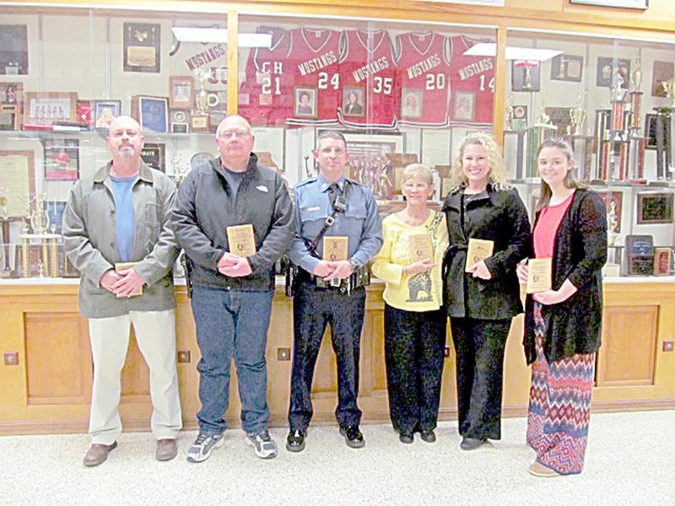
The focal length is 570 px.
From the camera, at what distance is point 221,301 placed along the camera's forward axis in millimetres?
2752

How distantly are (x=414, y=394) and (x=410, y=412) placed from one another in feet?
0.33

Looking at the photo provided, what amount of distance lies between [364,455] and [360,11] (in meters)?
2.38

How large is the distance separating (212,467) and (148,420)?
62 cm

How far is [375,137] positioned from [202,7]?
1230mm

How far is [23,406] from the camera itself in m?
3.06

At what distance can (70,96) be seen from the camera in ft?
10.9

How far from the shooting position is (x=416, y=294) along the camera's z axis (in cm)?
286

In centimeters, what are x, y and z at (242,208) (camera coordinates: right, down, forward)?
(-45, -21, 272)

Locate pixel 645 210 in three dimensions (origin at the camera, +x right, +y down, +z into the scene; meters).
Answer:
(2.02, -0.28, 3.76)

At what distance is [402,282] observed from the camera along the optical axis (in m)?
2.87

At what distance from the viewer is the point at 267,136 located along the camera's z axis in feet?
11.4

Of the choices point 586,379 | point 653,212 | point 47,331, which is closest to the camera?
point 586,379

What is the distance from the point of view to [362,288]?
9.56 feet

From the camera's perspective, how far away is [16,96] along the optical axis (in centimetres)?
327

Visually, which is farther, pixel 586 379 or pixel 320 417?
pixel 320 417

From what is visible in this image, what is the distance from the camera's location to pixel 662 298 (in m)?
3.48

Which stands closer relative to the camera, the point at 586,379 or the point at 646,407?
the point at 586,379

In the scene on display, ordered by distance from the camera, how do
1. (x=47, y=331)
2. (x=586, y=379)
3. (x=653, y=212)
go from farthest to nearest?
(x=653, y=212) → (x=47, y=331) → (x=586, y=379)

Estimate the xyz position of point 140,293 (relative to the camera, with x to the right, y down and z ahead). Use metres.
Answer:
(-0.94, 0.19, 2.73)

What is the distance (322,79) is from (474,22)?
0.95 metres

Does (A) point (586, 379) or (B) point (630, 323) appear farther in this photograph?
(B) point (630, 323)

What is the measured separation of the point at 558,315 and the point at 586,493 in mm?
783
